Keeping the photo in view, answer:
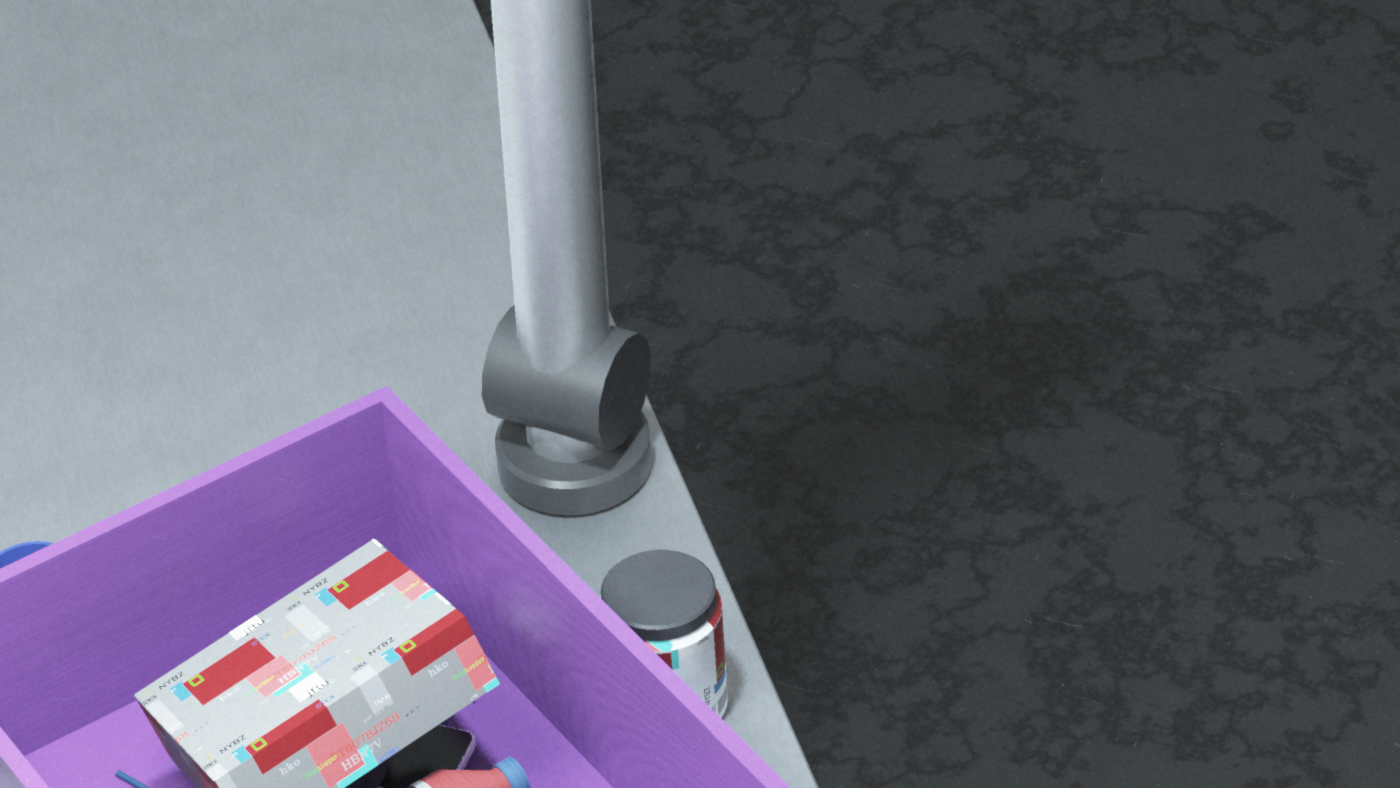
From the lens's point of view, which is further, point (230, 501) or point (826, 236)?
point (826, 236)

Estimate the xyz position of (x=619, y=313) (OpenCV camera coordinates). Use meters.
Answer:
(-0.089, -0.089, 4.641)

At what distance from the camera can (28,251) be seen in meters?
3.444

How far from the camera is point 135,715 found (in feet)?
9.937

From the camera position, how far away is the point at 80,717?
9.894 ft

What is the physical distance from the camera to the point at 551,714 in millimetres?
2995

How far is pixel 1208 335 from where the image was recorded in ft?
14.976

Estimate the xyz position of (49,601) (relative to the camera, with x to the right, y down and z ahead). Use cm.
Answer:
(-45.7, 14.6, 293.5)

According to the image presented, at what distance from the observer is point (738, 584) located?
430.6cm

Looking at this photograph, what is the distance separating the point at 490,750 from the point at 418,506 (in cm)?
19.2

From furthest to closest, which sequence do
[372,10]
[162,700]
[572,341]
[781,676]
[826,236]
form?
[826,236] → [781,676] → [372,10] → [572,341] → [162,700]

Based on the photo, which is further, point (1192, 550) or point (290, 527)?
point (1192, 550)

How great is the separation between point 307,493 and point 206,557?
0.287ft

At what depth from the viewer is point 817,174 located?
15.785 feet

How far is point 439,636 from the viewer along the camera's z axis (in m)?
2.799

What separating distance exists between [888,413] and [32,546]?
5.224 feet

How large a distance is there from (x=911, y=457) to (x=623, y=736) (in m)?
1.580
